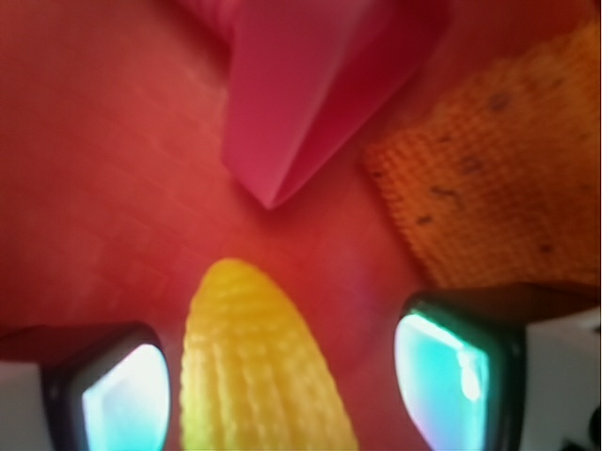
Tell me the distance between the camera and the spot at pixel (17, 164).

Around 0.066 m

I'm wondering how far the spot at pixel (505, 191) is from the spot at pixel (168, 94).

Around 0.074 m

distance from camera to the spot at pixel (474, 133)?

Around 0.061 m

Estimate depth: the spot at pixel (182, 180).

Around 0.069 m

